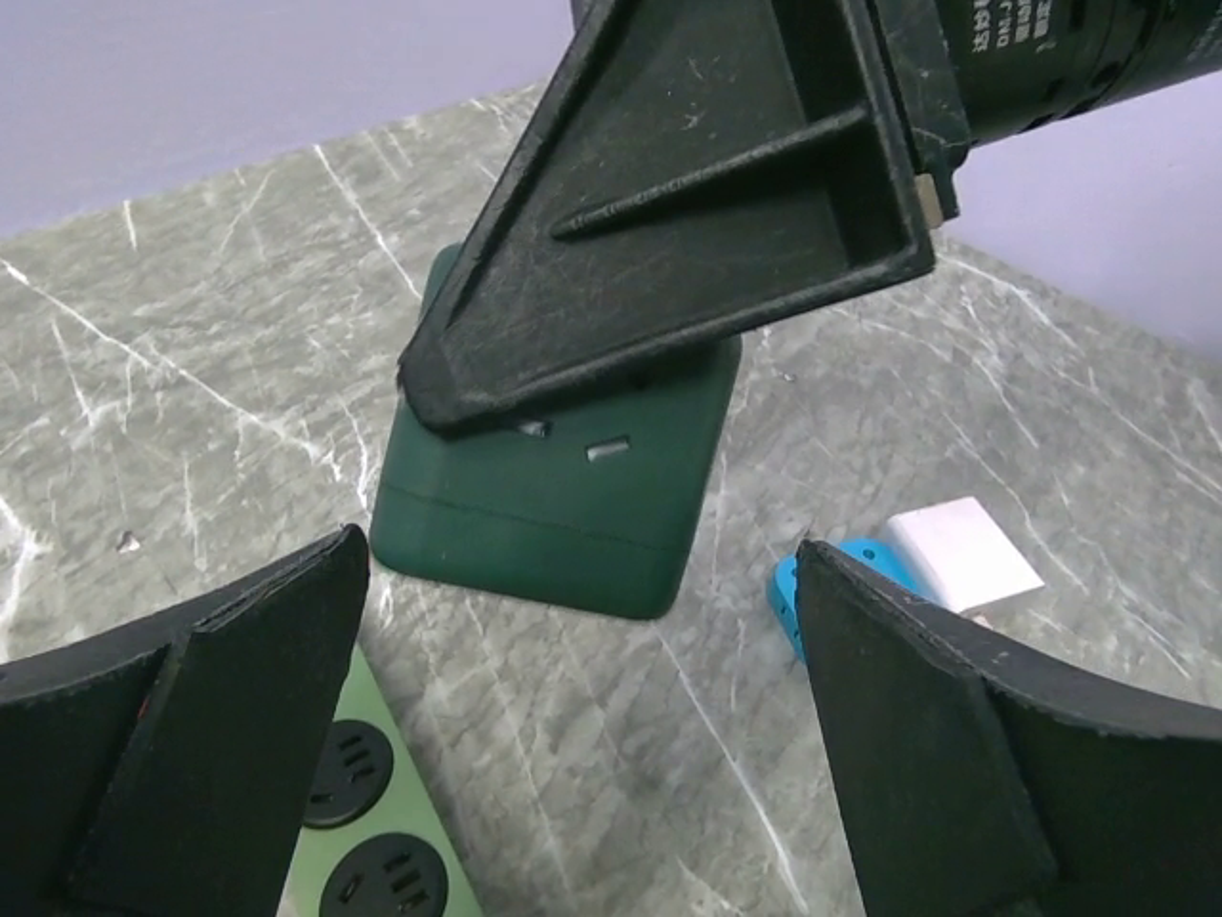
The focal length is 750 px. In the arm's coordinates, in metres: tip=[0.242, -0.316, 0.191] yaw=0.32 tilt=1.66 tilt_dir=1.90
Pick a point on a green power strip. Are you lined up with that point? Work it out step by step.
Green power strip: at (405, 810)
Going straight down, the gripper lands at: (578, 552)
Offset right in the picture: about -0.045 m
Offset up in the picture: about -0.006 m
Picture right, in the arm's axes = (cos(yaw), sin(yaw)) = (cos(0.32), sin(0.32)) = (0.949, 0.315)
Picture up, in the arm's axes = (-sin(yaw), cos(yaw)) = (-0.315, 0.949)
Move = offset right * picture right + offset up * picture up = -0.045 * (0.949, 0.315) + (-0.006) * (-0.315, 0.949) = (-0.041, -0.020) m
Goal = tip + move = (0.242, -0.316) + (-0.041, -0.020) = (0.201, -0.336) m
Distance to move = sqrt((-0.041)^2 + (-0.020)^2) = 0.046 m
Lined up (within 0.02 m)? 0.046 >= 0.02, so no
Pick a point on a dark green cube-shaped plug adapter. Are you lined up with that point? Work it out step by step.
Dark green cube-shaped plug adapter: at (569, 507)
Going straight down, the gripper lands at: (578, 552)
Offset right in the picture: about -0.003 m
Offset up in the picture: about -0.010 m (measured parallel to the ground, though from here the point appears above the landing spot)
Picture right, in the arm's axes = (cos(yaw), sin(yaw)) = (cos(0.32), sin(0.32)) = (0.949, 0.315)
Picture up, in the arm's axes = (-sin(yaw), cos(yaw)) = (-0.315, 0.949)
Move = offset right * picture right + offset up * picture up = -0.003 * (0.949, 0.315) + (-0.010) * (-0.315, 0.949) = (0.000, -0.010) m
Goal = tip + move = (0.242, -0.316) + (0.000, -0.010) = (0.242, -0.326) m
Distance to move = sqrt(0.000^2 + (-0.010)^2) = 0.010 m
Lined up (within 0.02 m)? 0.010 < 0.02, so yes
